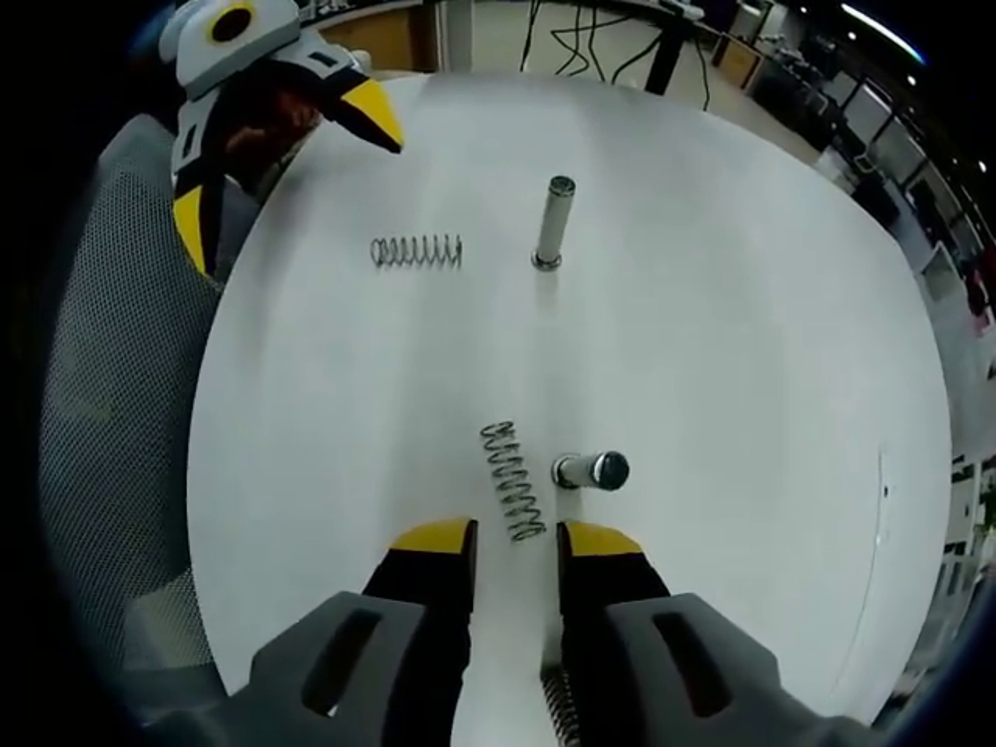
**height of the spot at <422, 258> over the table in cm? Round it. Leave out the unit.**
0

